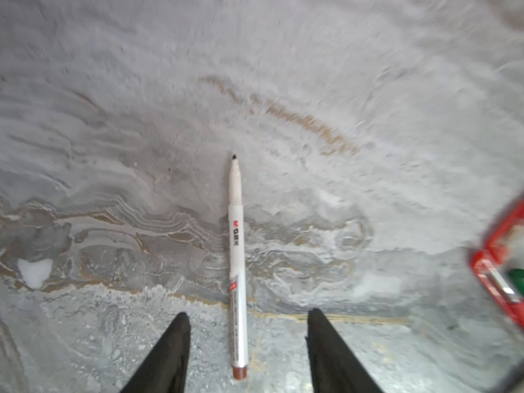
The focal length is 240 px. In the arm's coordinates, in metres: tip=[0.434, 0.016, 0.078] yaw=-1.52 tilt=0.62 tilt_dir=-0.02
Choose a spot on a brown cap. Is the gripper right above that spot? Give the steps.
Brown cap: pixel (239, 371)
Spot straight below the gripper: (241, 287)
Offset right in the picture ≈ 0.000 m
Offset up in the picture ≈ -0.048 m
Picture right, in the arm's axes = (cos(yaw), sin(yaw)) = (cos(-1.52), sin(-1.52)) = (0.051, -0.999)
Picture up, in the arm's axes = (-sin(yaw), cos(yaw)) = (0.999, 0.051)
Move = offset right · picture right + offset up · picture up = 0.000 · (0.051, -0.999) + (-0.048) · (0.999, 0.051) = (-0.048, -0.002) m
Target = tip + move = (0.434, 0.016) + (-0.048, -0.002) = (0.386, 0.014) m
Distance to move = √((-0.048)² + (-0.002)²) = 0.048 m
Lined up (within 0.02 m)? 0.048 ≥ 0.02, so no
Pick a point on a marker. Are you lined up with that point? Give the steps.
Marker: pixel (235, 213)
Spot straight below the gripper: (241, 287)
Offset right in the picture ≈ -0.004 m
Offset up in the picture ≈ 0.044 m
Picture right, in the arm's axes = (cos(yaw), sin(yaw)) = (cos(-1.52), sin(-1.52)) = (0.051, -0.999)
Picture up, in the arm's axes = (-sin(yaw), cos(yaw)) = (0.999, 0.051)
Move = offset right · picture right + offset up · picture up = -0.004 · (0.051, -0.999) + 0.044 · (0.999, 0.051) = (0.044, 0.006) m
Target = tip + move = (0.434, 0.016) + (0.044, 0.006) = (0.478, 0.022) m
Distance to move = √(0.044² + 0.006²) = 0.044 m
Lined up (within 0.02 m)? 0.044 ≥ 0.02, so no
